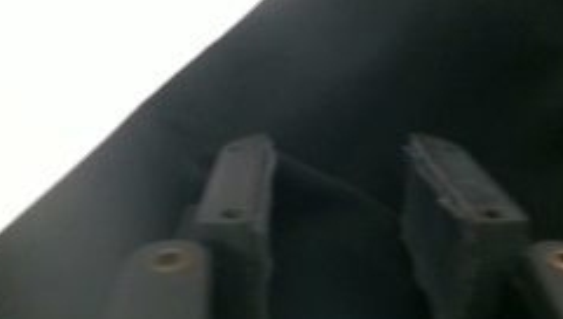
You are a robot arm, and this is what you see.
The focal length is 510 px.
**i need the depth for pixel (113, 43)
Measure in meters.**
About 0.153 meters.

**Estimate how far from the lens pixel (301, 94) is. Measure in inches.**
Pixel (301, 94) sits about 4.8 inches away.

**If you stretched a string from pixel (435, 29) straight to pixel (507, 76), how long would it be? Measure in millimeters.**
Close to 20 millimeters.

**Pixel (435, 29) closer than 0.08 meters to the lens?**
No.

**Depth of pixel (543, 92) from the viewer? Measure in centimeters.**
About 11.4 centimeters from the camera.

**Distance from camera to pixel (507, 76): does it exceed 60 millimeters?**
Yes.

